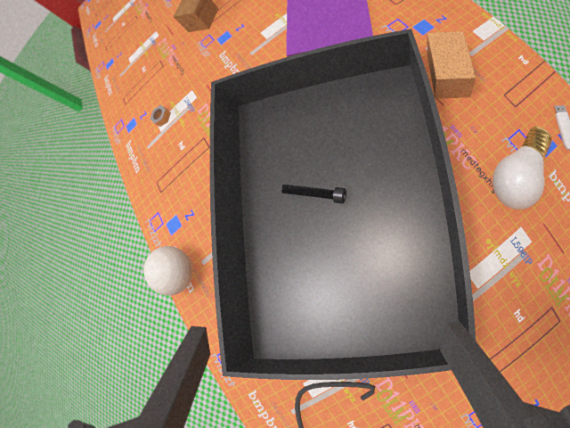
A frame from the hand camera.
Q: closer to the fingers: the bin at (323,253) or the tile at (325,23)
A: bin
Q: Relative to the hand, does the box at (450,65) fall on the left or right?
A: right
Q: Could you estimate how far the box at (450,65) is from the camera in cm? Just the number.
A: 27.7
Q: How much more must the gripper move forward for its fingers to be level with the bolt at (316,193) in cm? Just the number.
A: 22.7
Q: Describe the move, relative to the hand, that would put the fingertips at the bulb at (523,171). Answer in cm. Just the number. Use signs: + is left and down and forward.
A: [-17.6, -4.7, 14.0]
